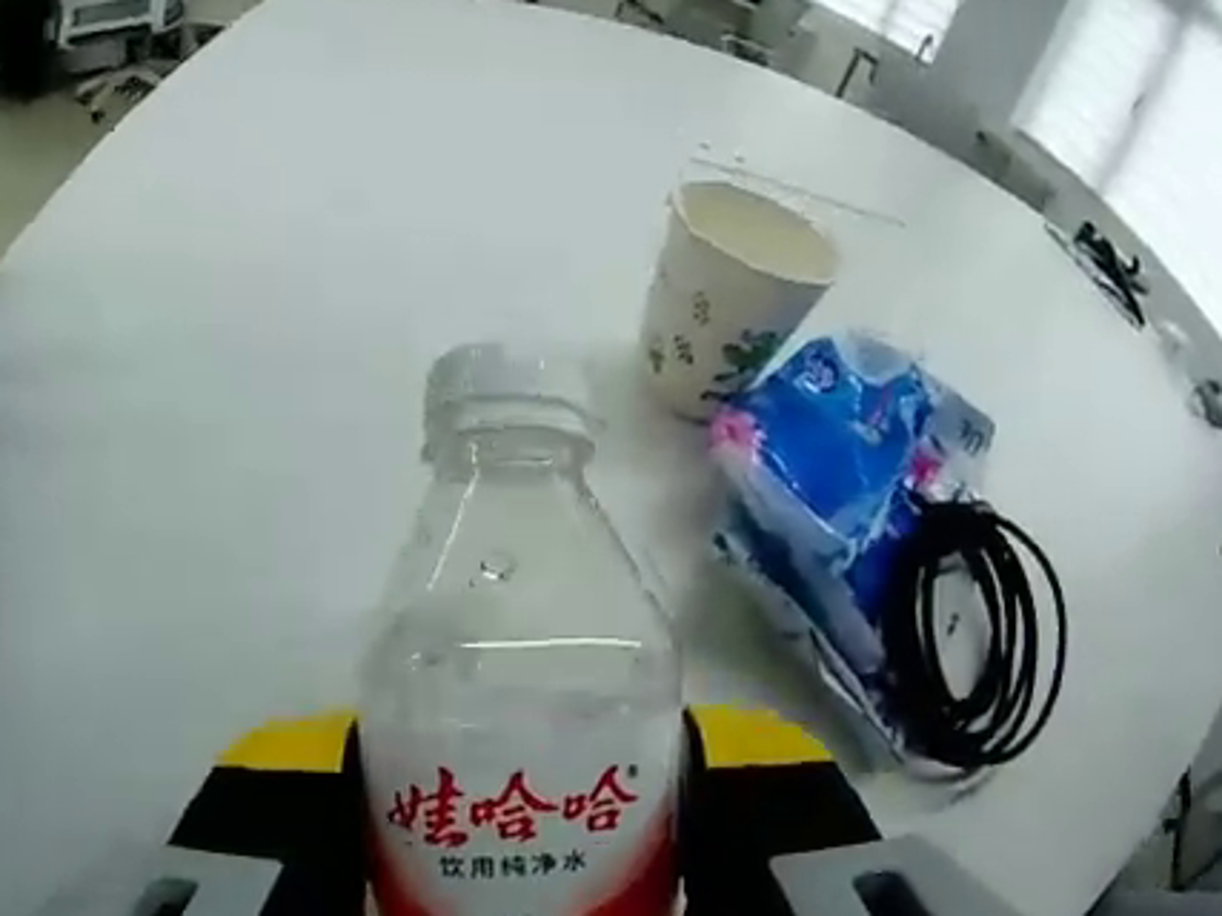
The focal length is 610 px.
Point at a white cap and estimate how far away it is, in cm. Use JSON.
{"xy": [482, 387], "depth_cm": 9.7}
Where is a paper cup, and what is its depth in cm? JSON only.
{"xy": [742, 267], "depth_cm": 18.3}
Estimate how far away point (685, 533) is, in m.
0.212
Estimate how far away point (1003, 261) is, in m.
0.609
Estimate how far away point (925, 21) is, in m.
2.203
